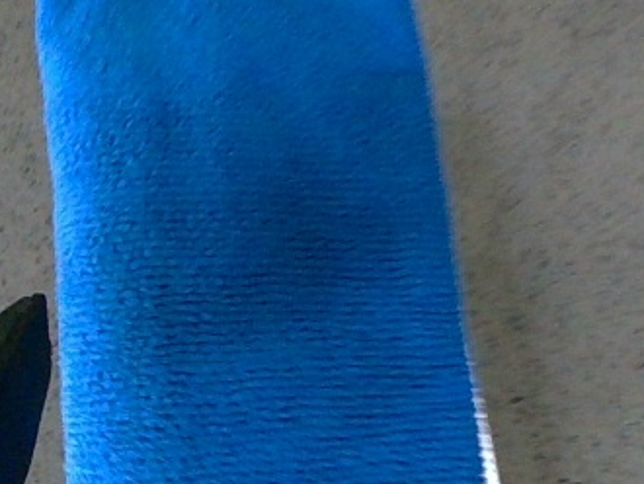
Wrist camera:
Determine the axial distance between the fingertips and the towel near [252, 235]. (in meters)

0.063m

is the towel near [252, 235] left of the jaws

yes

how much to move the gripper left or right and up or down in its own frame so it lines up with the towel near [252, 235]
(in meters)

0.016m to the left, 0.029m down

